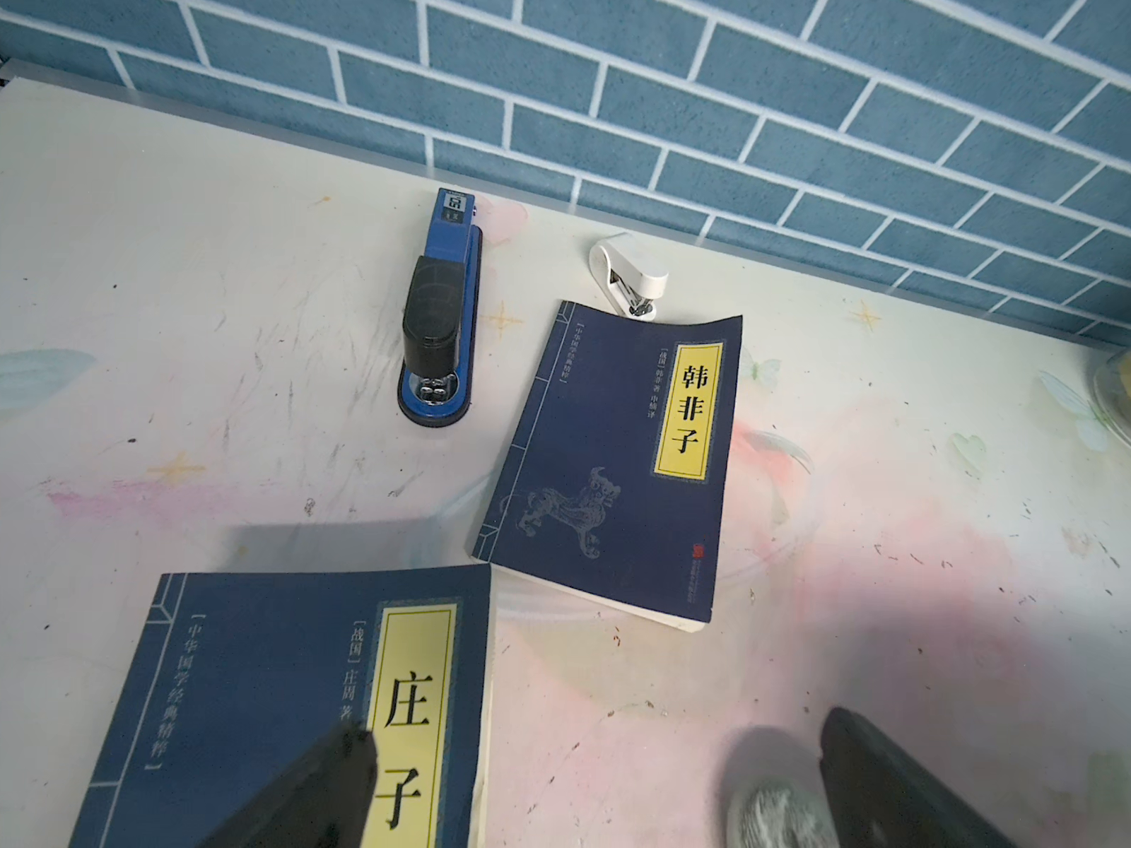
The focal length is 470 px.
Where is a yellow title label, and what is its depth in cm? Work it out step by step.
Location: (690, 410)
Opposite edges: (679, 477), (699, 344)
Size in pixels = √((699 - 679)² + (477 - 344)²) = 134 px
Physical size ≈ 8.7 cm
Distance = focal length × physical size / size in pixels = 470 × 8.7 / 134 = 30.5 cm
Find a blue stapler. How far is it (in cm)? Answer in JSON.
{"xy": [444, 287], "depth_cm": 25.2}
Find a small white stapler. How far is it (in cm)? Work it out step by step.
Location: (628, 272)
Opposite edges: (608, 298), (649, 255)
Size in pixels = √((649 - 608)² + (298 - 255)²) = 59 px
Physical size ≈ 4.1 cm
Distance = focal length × physical size / size in pixels = 470 × 4.1 / 59 = 32.7 cm
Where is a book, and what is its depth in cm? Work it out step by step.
Location: (609, 490)
Opposite edges: (590, 597), (621, 317)
Size in pixels = √((621 - 590)² + (597 - 317)²) = 282 px
Physical size ≈ 17.9 cm
Distance = focal length × physical size / size in pixels = 470 × 17.9 / 282 = 29.8 cm
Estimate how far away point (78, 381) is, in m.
0.243
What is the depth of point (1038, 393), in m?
0.441
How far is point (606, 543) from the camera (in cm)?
26.3
